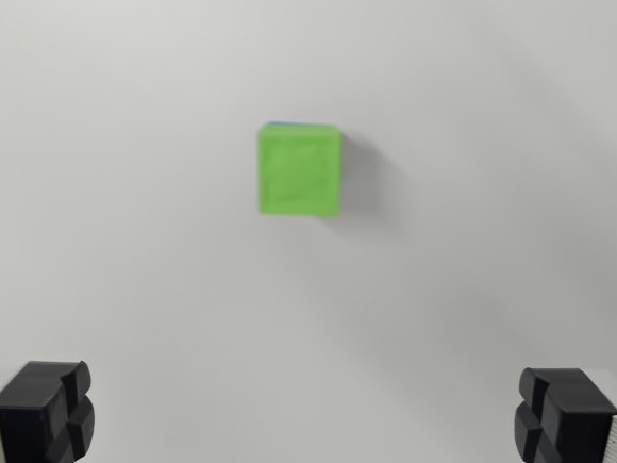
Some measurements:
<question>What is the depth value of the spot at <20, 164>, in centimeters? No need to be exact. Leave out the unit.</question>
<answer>45</answer>
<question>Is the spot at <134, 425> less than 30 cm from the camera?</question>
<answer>no</answer>
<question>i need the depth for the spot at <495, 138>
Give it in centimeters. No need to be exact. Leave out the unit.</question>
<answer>45</answer>
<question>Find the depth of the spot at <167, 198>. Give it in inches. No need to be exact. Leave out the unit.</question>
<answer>18</answer>
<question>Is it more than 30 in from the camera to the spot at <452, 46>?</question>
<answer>no</answer>
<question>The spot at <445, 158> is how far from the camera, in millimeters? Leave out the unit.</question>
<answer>451</answer>
